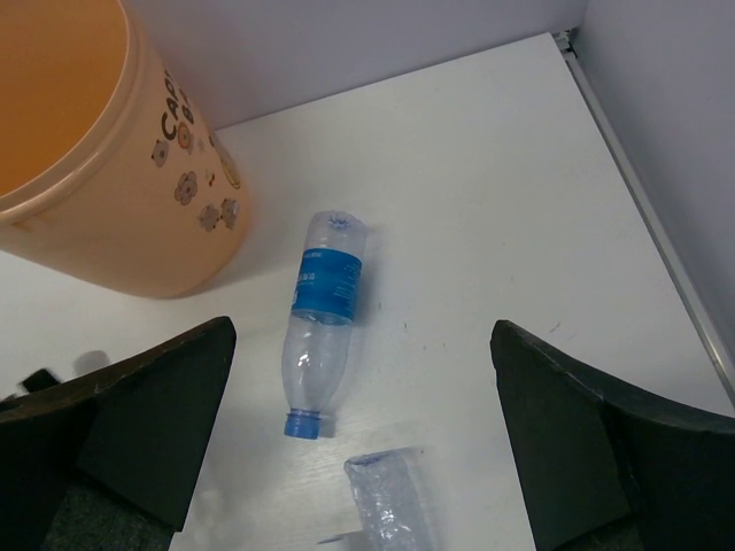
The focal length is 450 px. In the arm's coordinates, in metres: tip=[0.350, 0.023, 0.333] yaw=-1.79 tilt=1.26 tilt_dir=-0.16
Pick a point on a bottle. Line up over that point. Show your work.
Bottle: at (325, 295)
Going straight down, the gripper lands at: (436, 410)
Offset right in the image ≈ -0.094 m
Offset up in the image ≈ 0.100 m
Image right, in the arm's axes = (cos(yaw), sin(yaw)) = (cos(-1.79), sin(-1.79)) = (-0.217, -0.976)
Image up, in the arm's axes = (-sin(yaw), cos(yaw)) = (0.976, -0.217)
Move = offset right · image right + offset up · image up = -0.094 · (-0.217, -0.976) + 0.100 · (0.976, -0.217) = (0.118, 0.070) m
New position = tip + move = (0.350, 0.023) + (0.118, 0.070) = (0.468, 0.093) m
Length of the move = √(0.118² + 0.070²) = 0.137 m
Lined up to begin with (within 0.02 m)? 0.137 ≥ 0.02, so no
